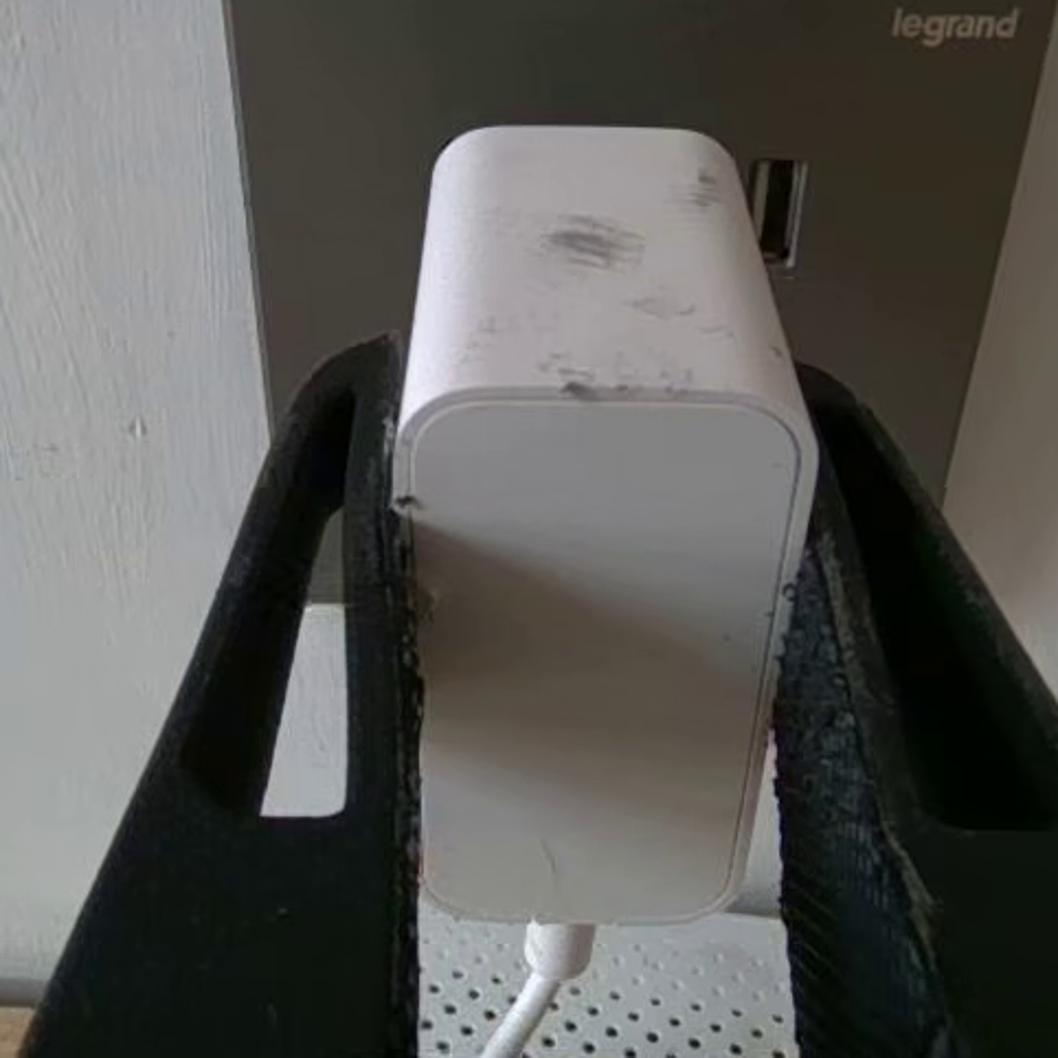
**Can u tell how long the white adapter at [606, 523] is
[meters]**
0.073 meters

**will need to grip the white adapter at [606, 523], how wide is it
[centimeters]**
2.8 centimeters

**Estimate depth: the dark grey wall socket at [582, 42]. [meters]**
0.143 meters

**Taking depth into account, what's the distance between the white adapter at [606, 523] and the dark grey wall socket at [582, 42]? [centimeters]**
6.2 centimeters

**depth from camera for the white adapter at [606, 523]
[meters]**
0.103 meters

